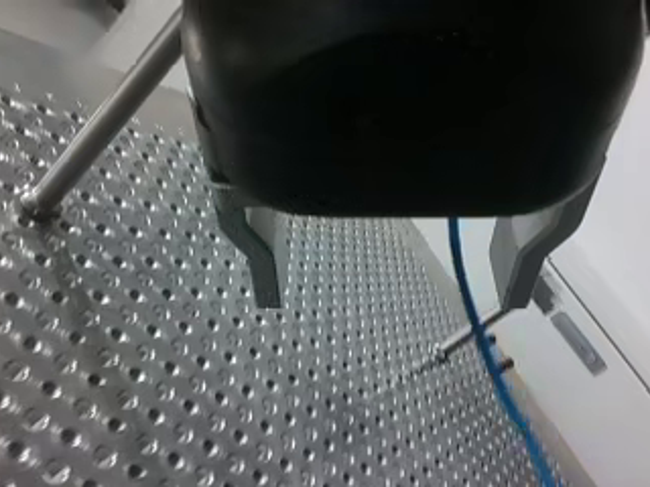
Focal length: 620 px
The range offset of the spot at (238, 356) beyond the spot at (55, 303) is 6 centimetres.
The range offset of the spot at (579, 337) beyond the spot at (317, 350) is 64 centimetres.
The range offset of the spot at (468, 238) beyond the spot at (177, 362) is 83 centimetres.
The straight-line distance between the spot at (468, 238) and the spot at (55, 303) is 94 centimetres.
The spot at (523, 457) lies at roughly 51 centimetres from the camera.
